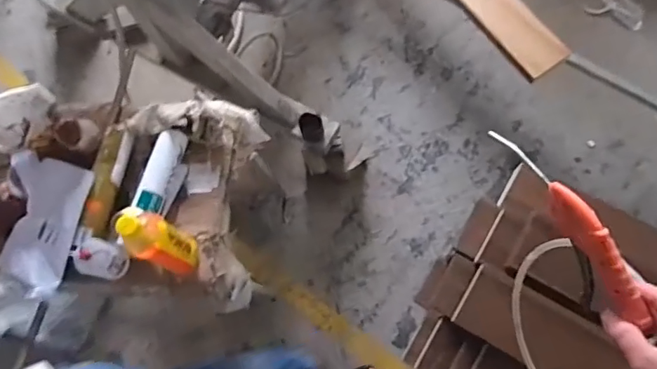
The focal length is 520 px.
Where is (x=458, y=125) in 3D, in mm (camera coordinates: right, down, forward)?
(382, -175, 1540)

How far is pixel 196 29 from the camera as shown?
3.954ft

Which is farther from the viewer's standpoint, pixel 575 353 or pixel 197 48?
pixel 197 48

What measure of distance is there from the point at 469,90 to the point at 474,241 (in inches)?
23.49

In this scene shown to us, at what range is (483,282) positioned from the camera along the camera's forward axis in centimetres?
100.3

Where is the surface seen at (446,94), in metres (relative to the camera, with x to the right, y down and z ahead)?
(0.353, -0.269, 1.559)

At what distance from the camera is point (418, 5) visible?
1.575 meters

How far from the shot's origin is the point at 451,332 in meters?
1.071

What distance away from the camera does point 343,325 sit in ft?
4.589

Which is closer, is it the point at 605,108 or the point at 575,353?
the point at 575,353

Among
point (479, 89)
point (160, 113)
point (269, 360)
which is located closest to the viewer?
point (160, 113)

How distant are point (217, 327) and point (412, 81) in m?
0.919

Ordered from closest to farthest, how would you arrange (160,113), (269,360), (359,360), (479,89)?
1. (160,113)
2. (269,360)
3. (359,360)
4. (479,89)

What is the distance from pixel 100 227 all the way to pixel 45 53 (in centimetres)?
124.7

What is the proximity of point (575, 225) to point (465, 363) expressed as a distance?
634mm

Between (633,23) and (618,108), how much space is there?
321 mm

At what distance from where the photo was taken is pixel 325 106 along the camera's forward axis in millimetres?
1565

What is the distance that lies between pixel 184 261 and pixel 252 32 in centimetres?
102.4

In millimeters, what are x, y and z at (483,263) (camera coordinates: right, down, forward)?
(305, 155, 1025)

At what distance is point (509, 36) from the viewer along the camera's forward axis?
4.570 ft

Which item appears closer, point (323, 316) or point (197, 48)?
point (197, 48)

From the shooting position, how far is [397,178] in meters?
1.504

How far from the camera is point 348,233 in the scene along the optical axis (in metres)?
1.473
